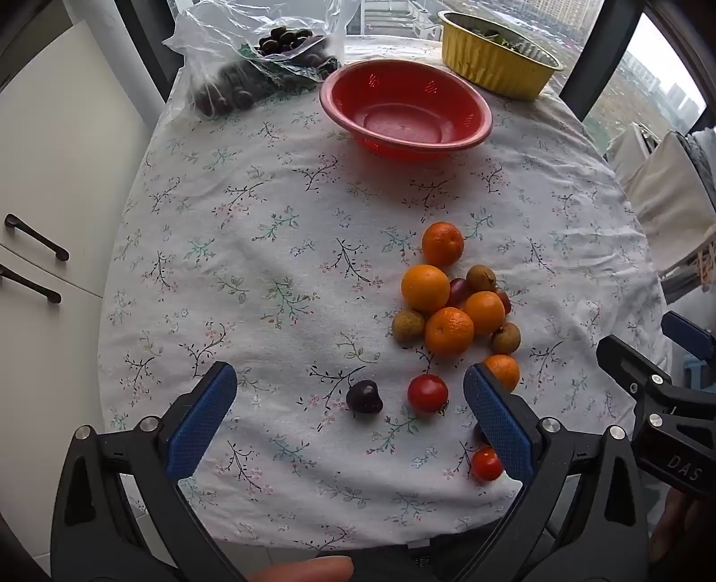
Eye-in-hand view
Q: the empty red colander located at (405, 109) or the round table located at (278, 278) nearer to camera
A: round table
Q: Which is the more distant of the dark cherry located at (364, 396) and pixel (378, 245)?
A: pixel (378, 245)
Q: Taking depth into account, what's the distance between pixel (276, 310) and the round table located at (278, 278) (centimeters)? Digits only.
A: 2.9
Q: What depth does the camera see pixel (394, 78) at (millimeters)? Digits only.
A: 294
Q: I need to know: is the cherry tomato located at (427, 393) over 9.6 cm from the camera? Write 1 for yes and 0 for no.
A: 1
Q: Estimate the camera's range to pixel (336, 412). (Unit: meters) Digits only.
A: 0.209
